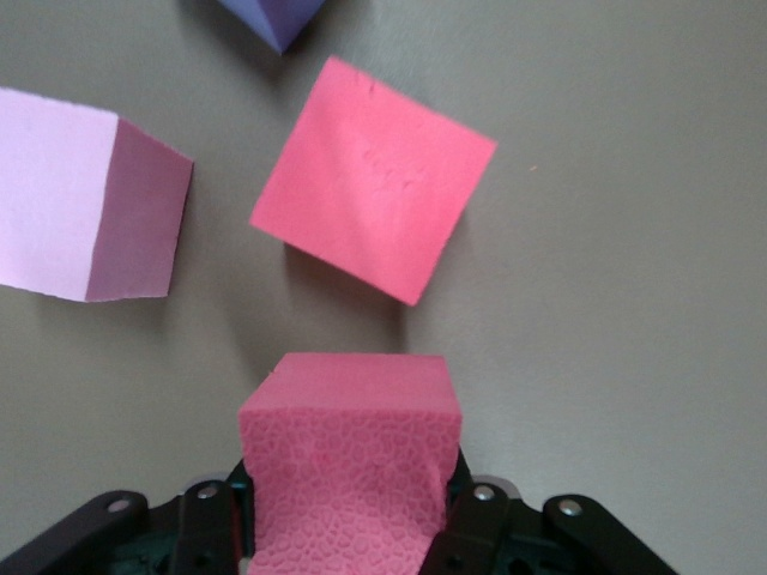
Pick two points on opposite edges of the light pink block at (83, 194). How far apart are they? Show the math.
Real size ≈ 6.2 cm
Opposite edges: (63, 299), (100, 109)
Size in the image = √((100 - 63)² + (299 - 109)²) = 194 px
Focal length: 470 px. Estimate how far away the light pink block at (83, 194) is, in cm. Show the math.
Depth = focal length × real size / size in the image = 470 × 6.2 / 194 = 15.0 cm
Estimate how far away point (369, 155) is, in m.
0.149
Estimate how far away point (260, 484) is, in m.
0.122
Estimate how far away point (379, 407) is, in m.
0.121
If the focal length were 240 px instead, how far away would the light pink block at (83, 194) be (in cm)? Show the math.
Depth = focal length × real size / size in the image = 240 × 6.2 / 194 = 7.7 cm
